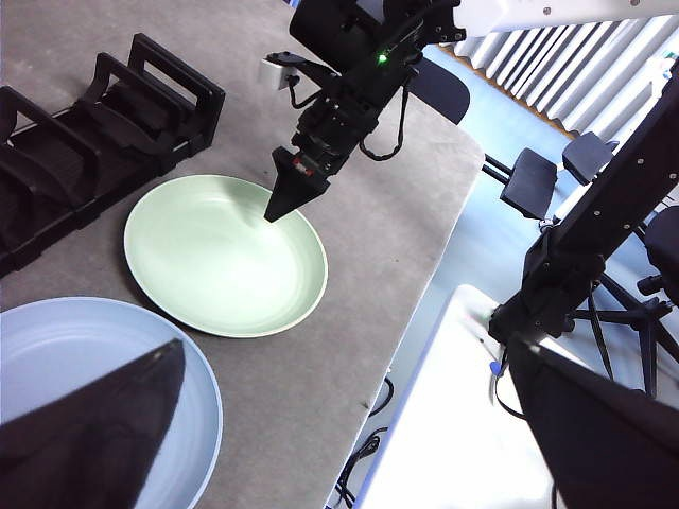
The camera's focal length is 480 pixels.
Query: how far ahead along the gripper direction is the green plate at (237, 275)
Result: Roughly 13.2 inches
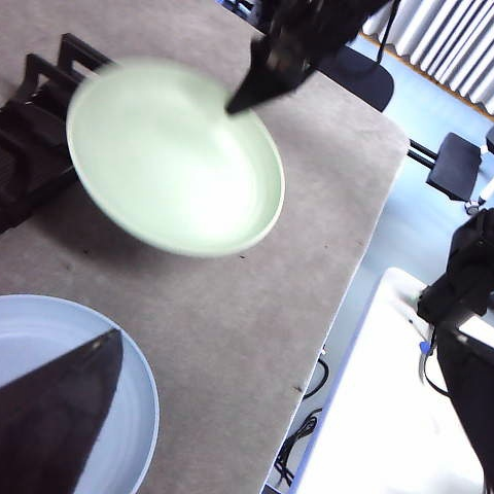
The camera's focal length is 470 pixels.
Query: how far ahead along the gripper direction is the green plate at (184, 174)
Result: Roughly 13.3 inches
